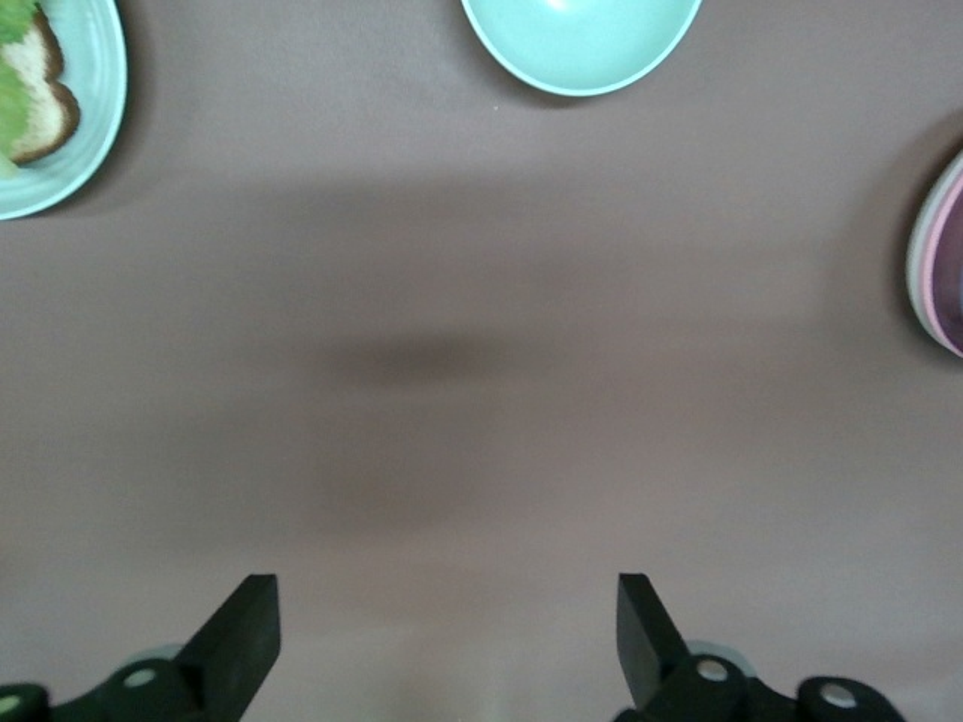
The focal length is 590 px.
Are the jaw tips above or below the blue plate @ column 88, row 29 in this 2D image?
Below
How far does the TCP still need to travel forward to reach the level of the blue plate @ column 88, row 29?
17.4 centimeters
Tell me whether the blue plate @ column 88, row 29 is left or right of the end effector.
Left
